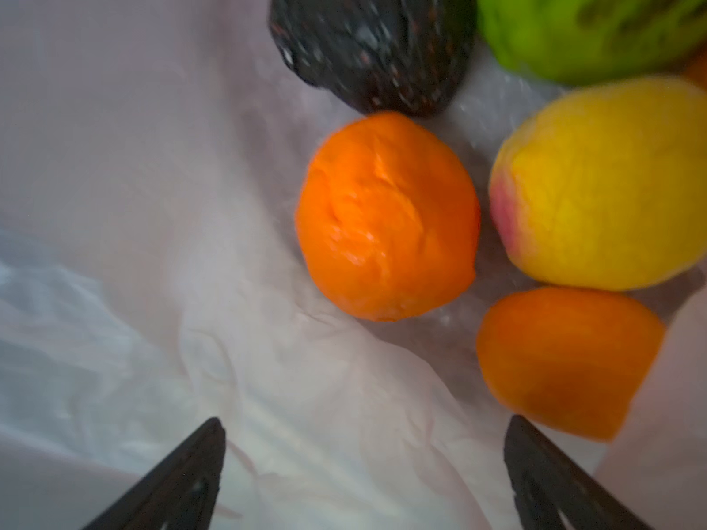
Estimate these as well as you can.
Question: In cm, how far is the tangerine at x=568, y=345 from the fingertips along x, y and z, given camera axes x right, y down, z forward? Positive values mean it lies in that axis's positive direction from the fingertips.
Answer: [6.4, -2.6, 0.0]

